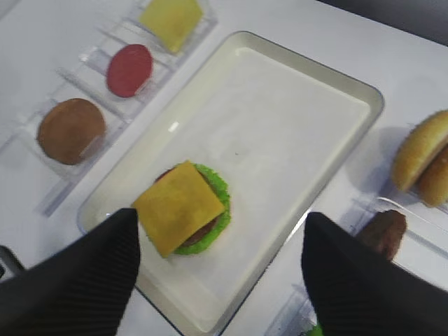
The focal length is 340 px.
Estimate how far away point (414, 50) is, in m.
0.462
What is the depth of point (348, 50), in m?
0.488
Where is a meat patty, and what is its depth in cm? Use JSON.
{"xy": [381, 234], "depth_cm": 30.8}
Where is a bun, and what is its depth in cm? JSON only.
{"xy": [428, 138], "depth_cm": 30.5}
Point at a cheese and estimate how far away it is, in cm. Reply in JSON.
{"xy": [180, 203], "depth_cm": 40.6}
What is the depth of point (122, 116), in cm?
54.3
